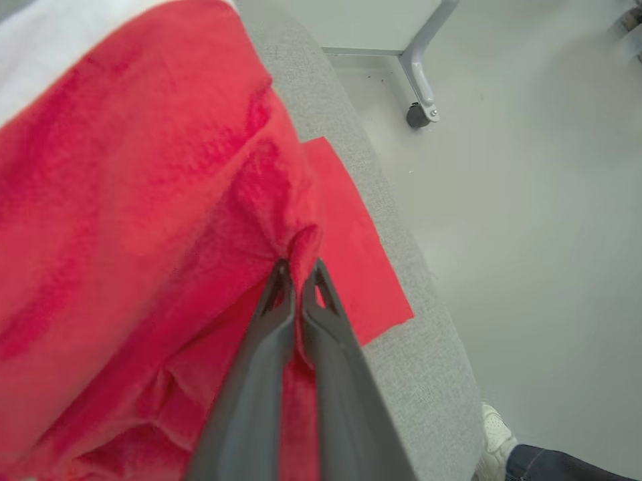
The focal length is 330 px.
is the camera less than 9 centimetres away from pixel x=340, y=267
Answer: nope
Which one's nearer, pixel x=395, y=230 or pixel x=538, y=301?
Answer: pixel x=395, y=230
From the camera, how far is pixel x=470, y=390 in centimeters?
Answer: 27.4 centimetres
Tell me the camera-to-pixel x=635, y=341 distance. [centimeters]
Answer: 91.0 centimetres
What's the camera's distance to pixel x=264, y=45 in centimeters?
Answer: 29.4 centimetres
